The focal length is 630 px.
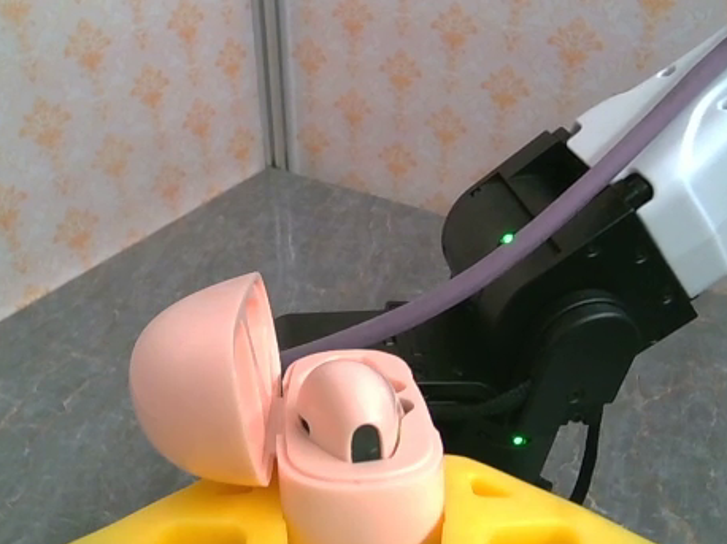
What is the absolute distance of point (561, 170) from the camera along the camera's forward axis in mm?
228

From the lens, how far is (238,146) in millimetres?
899

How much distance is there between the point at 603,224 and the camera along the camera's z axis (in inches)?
7.51

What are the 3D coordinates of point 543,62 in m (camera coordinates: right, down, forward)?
(0.203, -0.237, 0.700)

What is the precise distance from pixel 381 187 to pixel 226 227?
0.244 metres

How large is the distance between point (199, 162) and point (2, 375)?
0.385 meters

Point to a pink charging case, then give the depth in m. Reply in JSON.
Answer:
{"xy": [359, 514], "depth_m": 0.067}

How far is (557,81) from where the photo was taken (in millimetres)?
702

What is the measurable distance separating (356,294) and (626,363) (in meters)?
0.467

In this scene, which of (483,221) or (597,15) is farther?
(597,15)

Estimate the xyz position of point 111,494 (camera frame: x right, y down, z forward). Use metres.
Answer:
(-0.183, 0.161, 0.452)

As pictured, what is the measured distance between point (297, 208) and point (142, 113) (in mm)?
222

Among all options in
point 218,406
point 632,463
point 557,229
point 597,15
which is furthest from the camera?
point 597,15

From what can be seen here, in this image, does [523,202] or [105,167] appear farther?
[105,167]

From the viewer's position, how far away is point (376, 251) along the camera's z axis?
731 mm

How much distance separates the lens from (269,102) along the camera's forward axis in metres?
0.902

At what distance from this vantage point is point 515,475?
0.827ft

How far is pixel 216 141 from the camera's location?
33.71 inches
